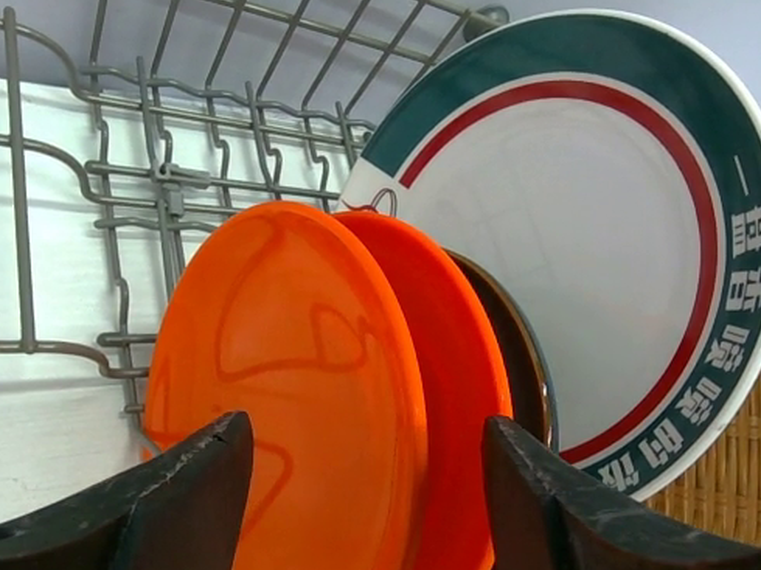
the orange plates seen at (289, 448) side relative to gripper (left/right):
left
TCP advance needed to reach the orange plates seen at (289, 448) (mm):
14
